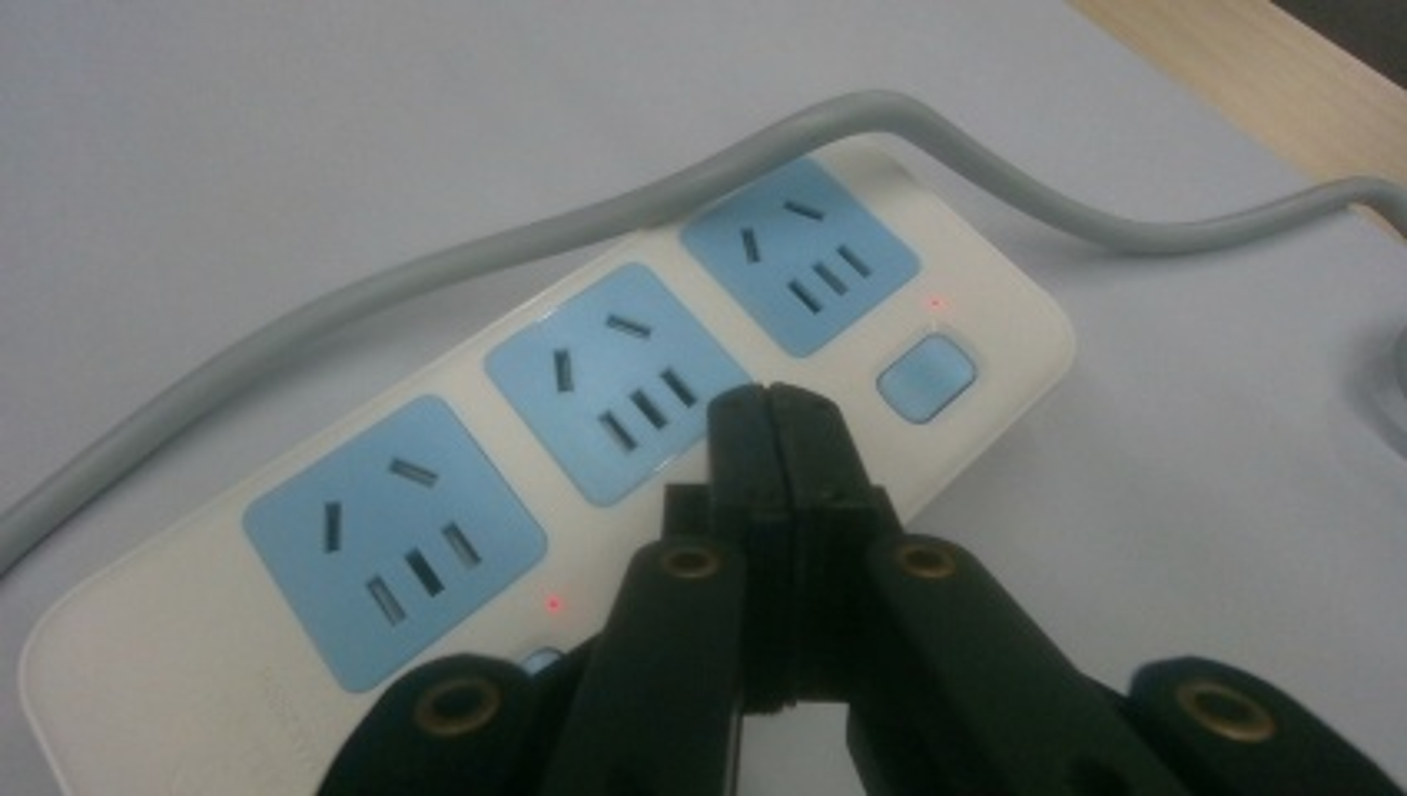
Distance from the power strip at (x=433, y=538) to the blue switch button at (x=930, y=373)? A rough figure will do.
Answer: Approx. 9 centimeters
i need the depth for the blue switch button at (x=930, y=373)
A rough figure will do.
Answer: Approx. 13 centimeters
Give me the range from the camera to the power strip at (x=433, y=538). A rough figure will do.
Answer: Approx. 11 centimeters
